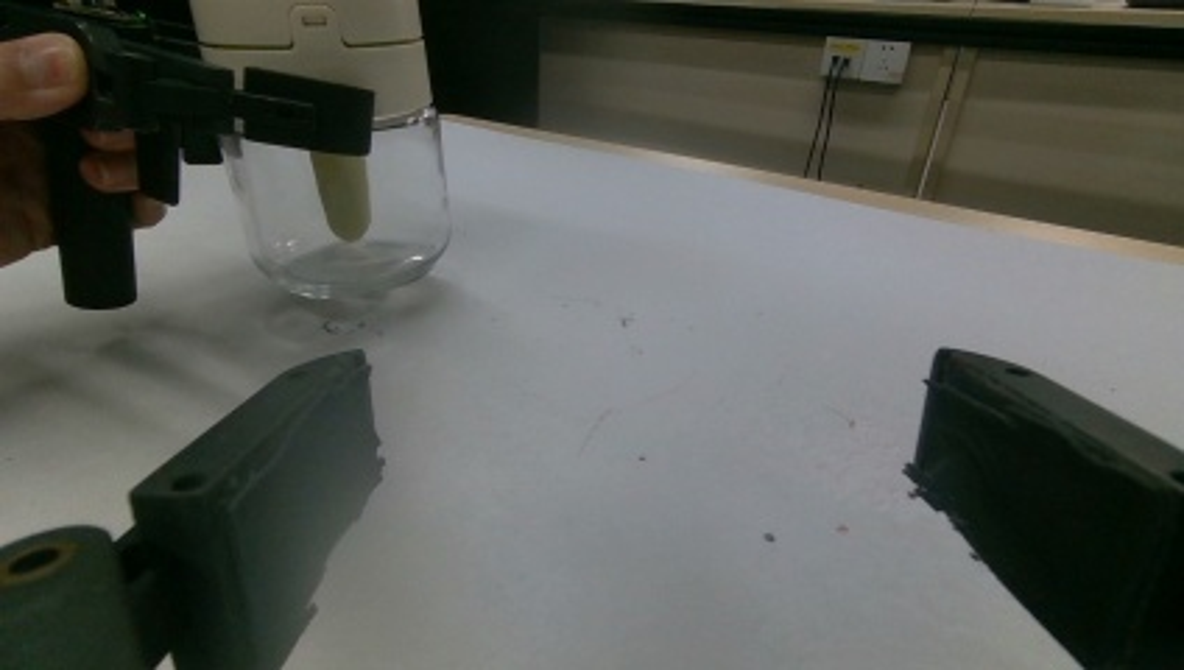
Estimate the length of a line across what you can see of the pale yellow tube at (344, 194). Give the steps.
True span ≈ 1.7 cm
Edge pixels: (322, 199), (366, 190)
Apparent span = √((366 − 322)² + (199 − 190)²) = 45 px
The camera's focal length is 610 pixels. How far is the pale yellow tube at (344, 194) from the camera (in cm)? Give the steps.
Distance = focal length × true span / apparent span = 610 × 1.7 / 45 = 23.0 cm
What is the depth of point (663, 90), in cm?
156.4
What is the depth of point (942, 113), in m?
1.292
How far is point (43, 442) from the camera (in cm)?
20.3
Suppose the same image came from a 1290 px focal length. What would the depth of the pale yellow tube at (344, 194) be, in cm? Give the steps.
Distance = focal length × true span / apparent span = 1290 × 1.7 / 45 = 48.7 cm
